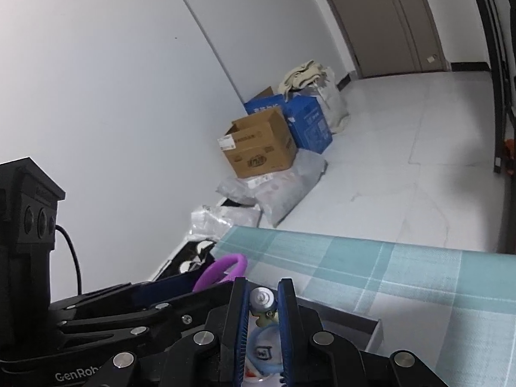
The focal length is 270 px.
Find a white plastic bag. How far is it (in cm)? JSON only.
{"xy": [210, 222], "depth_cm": 104.3}
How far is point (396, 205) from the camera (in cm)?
83.7
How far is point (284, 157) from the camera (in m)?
1.04
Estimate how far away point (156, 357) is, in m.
0.07
